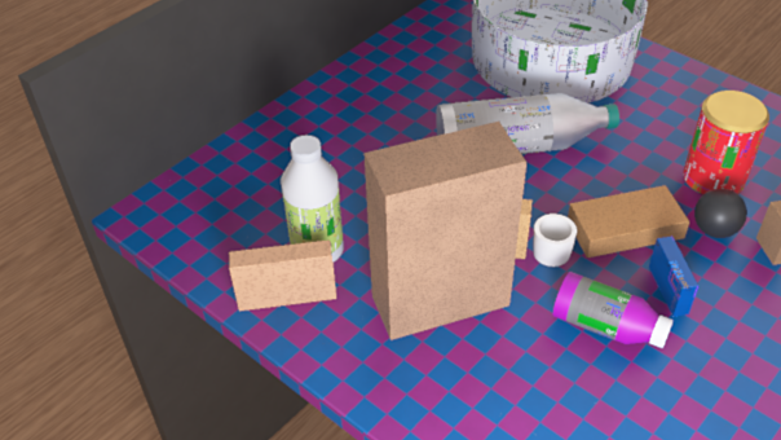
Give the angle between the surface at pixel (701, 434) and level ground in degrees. Around 0°
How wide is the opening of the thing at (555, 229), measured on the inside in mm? Around 36mm
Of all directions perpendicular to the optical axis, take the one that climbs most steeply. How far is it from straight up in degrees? Around 46°
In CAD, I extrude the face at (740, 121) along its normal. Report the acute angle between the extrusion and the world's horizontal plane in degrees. Around 89°
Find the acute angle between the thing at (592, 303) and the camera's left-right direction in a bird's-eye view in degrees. Around 29°
